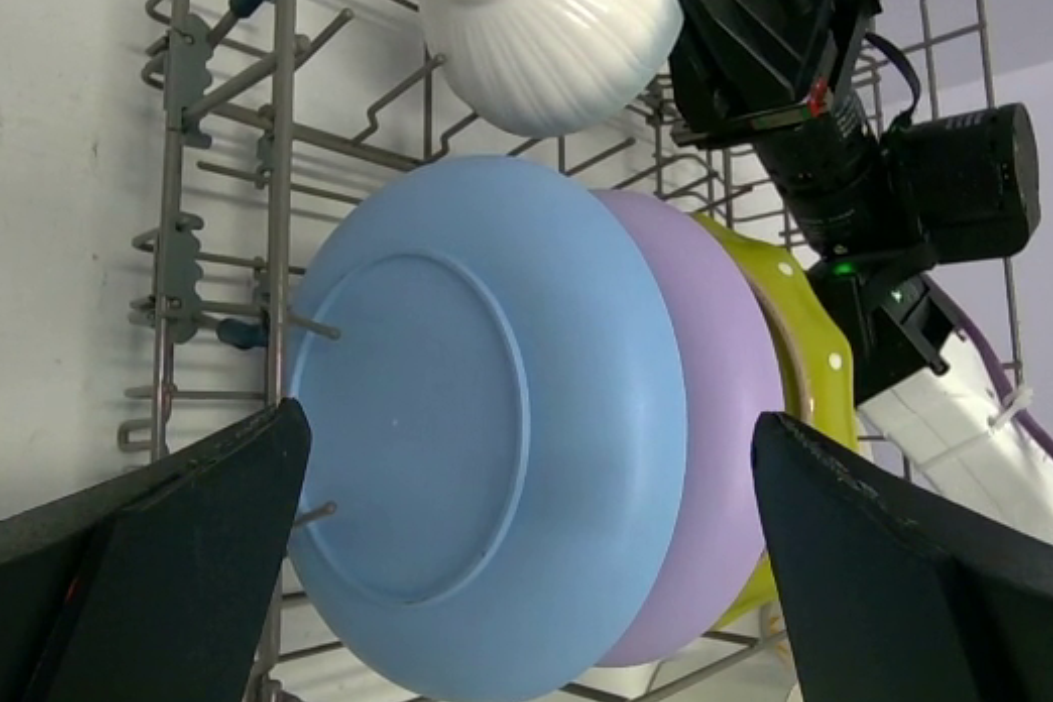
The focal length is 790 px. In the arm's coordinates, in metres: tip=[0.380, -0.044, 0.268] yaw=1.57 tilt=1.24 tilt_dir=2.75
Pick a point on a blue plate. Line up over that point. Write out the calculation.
Blue plate: pixel (495, 402)
Going straight down, the gripper lands at: (79, 449)
Error right in the picture ≈ 0.057 m
Error up in the picture ≈ 0.013 m
Picture right, in the arm's axes = (cos(yaw), sin(yaw)) = (cos(1.57), sin(1.57)) = (0.001, 1.000)
Picture up, in the arm's axes = (-sin(yaw), cos(yaw)) = (-1.000, 0.001)
Move = error right · picture right + error up · picture up = 0.057 · (0.001, 1.000) + 0.013 · (-1.000, 0.001) = (-0.013, 0.057) m
New position = tip + move = (0.380, -0.044) + (-0.013, 0.057) = (0.367, 0.013) m
Length of the move = √((-0.013)² + 0.057²) = 0.058 m
Lined up before moving (within 0.02 m)? 0.058 ≥ 0.02, so no
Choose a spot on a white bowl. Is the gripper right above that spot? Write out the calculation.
White bowl: pixel (549, 5)
Going straight down, the gripper lands at: (79, 449)
Error right in the picture ≈ 0.086 m
Error up in the picture ≈ 0.163 m
Picture right, in the arm's axes = (cos(yaw), sin(yaw)) = (cos(1.57), sin(1.57)) = (0.001, 1.000)
Picture up, in the arm's axes = (-sin(yaw), cos(yaw)) = (-1.000, 0.001)
Move = error right · picture right + error up · picture up = 0.086 · (0.001, 1.000) + 0.163 · (-1.000, 0.001) = (-0.163, 0.086) m
New position = tip + move = (0.380, -0.044) + (-0.163, 0.086) = (0.217, 0.042) m
Length of the move = √((-0.163)² + 0.086²) = 0.184 m
Lined up (within 0.02 m)? 0.184 ≥ 0.02, so no
